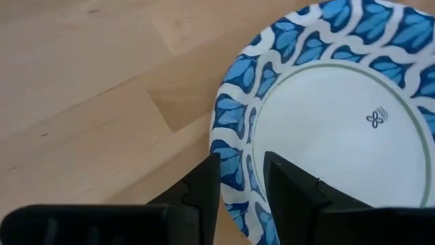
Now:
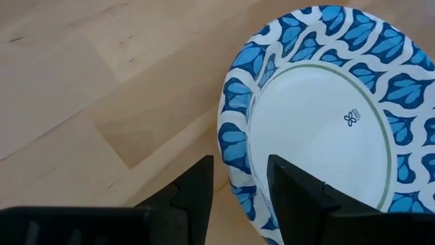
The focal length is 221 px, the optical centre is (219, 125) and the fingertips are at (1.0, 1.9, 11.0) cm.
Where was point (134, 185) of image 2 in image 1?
[175, 147]
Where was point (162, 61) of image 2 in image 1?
[210, 42]
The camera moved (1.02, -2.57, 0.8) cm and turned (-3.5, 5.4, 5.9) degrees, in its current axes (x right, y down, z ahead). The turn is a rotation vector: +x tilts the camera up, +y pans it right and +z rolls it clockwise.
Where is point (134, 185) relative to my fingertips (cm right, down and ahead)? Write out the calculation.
In image 1: (175, 147)
Lens distortion: small
Corrected for the turn = (175, 147) rotated by (3.5, -5.4, -5.9) degrees = (155, 139)
Shift in y = 139 − 185 = -46 px
Pixels from centre = 139 − 125 = 14 px
Depth = (focal length × move down − pixels from centre × move ahead) ÷ shift = (221 × (-2.57) − 14 × 0.8) ÷ (-46) = (-567.97 − 11.2) ÷ (-46) = -579.17 ÷ (-46) = 12.6 cm
Right of the camera = (x − centre x) × depth ÷ focal length = (134 − 219) × 12.6 ÷ 221 = -4.8 cm
Down from the camera = (y − centre y) × depth ÷ focal length = (185 − 125) × 12.6 ÷ 221 = 3.4 cm
Offset = (right, down, depth) − fingertips = (-4.8, 3.4, 12.6) − (1.0, 1.9, 11.0) = (-5.8, 1.5, 1.6) cm
Between the fingers? no
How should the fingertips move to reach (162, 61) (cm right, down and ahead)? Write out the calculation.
In image 1: (210, 42)
Lens distortion: small
Corrected for the turn = (210, 42) rotated by (3.5, -5.4, -5.9) degrees = (179, 28)
Shift in y = 28 − 61 = -33 px
Pixels from centre = 28 − 125 = -97 px
Depth = (focal length × move down − pixels from centre × move ahead) ÷ shift = (221 × (-2.57) − (-97) × 0.8) ÷ (-33) = (-567.97 − (-77.6)) ÷ (-33) = -490.37 ÷ (-33) = 14.9 cm
Right of the camera = (x − centre x) × depth ÷ focal length = (162 − 219) × 14.9 ÷ 221 = -3.8 cm
Down from the camera = (y − centre y) × depth ÷ focal length = (61 − 125) × 14.9 ÷ 221 = -4.3 cm
Offset = (right, down, depth) − fingertips = (-3.8, -4.3, 14.9) − (1.0, 1.9, 11.0) = (-4.8, -6.2, 3.9) cm
Between the fingers? no
